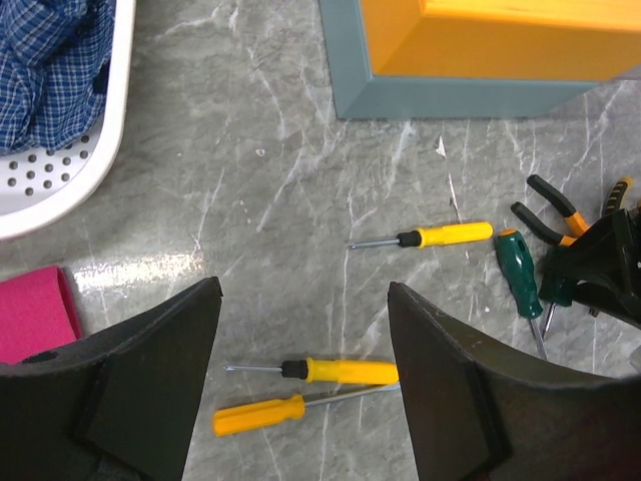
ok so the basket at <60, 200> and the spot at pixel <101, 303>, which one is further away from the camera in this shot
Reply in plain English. I'd go with the spot at pixel <101, 303>.
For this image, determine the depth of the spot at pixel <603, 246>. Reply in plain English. Roughly 32.4 cm from the viewpoint.
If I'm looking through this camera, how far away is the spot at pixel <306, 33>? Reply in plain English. Roughly 35.4 cm.
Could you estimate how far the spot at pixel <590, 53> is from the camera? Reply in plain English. It's about 28.8 cm away.
